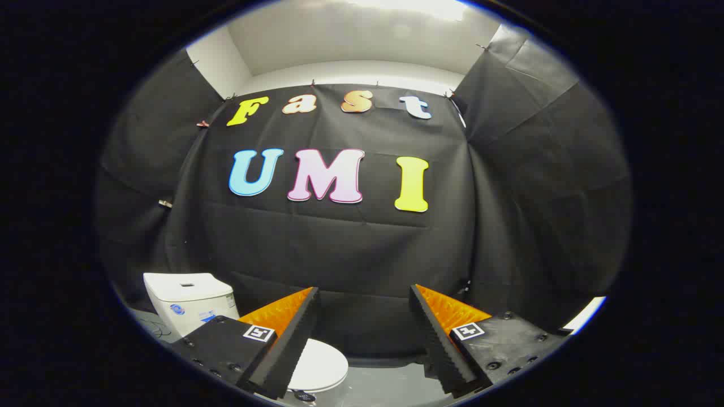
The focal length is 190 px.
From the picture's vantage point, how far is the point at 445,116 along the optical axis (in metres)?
0.993

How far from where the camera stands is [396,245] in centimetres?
78.1

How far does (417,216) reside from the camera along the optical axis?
0.813 metres

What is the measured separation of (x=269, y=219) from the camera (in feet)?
2.618

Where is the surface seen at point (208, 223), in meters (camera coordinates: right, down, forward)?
(-0.909, 0.083, 0.782)

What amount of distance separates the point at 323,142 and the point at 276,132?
331mm

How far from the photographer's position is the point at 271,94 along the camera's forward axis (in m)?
1.014

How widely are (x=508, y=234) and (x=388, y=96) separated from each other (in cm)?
116.9

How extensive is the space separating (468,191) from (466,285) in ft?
1.780

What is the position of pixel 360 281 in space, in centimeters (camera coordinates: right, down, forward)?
(-2.4, 34.5, 74.3)

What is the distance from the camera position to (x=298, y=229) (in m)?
0.789

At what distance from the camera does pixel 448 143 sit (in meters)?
0.928

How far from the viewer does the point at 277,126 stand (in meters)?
0.927

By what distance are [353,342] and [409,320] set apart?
0.300 m

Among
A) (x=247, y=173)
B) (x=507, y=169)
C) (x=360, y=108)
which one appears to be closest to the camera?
(x=507, y=169)

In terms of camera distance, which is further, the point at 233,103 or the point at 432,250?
the point at 233,103

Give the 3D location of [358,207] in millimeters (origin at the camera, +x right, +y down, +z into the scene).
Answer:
(-34, -20, 816)

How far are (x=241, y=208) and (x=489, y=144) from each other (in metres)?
1.328

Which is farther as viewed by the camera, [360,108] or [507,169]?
[360,108]

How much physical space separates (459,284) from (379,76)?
174.5cm

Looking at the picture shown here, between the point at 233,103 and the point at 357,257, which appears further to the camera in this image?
the point at 233,103

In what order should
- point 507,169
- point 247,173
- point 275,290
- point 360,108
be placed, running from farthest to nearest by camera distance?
point 360,108 > point 247,173 > point 275,290 > point 507,169

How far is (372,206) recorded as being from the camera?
2.686ft
